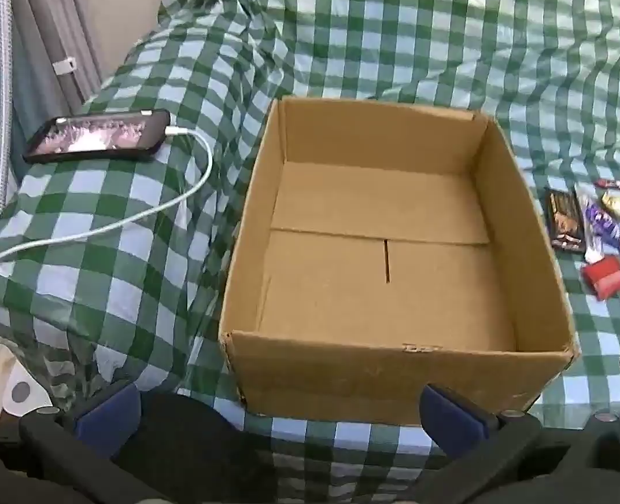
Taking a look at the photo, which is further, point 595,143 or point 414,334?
point 595,143

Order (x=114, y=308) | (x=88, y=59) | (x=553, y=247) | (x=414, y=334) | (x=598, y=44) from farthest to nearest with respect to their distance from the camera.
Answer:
1. (x=88, y=59)
2. (x=598, y=44)
3. (x=553, y=247)
4. (x=414, y=334)
5. (x=114, y=308)

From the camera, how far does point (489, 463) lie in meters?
0.072

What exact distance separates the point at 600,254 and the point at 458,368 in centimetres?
36.9

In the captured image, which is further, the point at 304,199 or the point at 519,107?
the point at 519,107

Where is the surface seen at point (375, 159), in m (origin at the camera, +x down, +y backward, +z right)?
(-0.123, -0.565, 0.088)

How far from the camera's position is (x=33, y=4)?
1.961 ft

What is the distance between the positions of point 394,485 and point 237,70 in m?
0.593

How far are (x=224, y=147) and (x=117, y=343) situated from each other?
0.978 ft

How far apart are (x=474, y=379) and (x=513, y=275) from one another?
0.157 m

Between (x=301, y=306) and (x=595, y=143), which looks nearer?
(x=301, y=306)

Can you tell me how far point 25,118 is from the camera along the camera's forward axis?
725 mm

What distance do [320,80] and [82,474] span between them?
0.759 meters

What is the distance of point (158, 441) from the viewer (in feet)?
1.050

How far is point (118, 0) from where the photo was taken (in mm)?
858

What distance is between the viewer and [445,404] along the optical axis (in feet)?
0.384

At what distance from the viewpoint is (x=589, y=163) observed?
63.2 cm

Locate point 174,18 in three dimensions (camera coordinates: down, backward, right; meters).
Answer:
(-0.418, -0.655, -0.230)

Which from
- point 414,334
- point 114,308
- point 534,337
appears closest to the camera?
point 114,308

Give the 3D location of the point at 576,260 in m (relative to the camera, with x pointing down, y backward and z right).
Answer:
(0.006, -0.500, 0.359)

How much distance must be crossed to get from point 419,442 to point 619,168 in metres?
0.630

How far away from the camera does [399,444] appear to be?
14.55 inches

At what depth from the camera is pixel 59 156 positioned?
375 mm
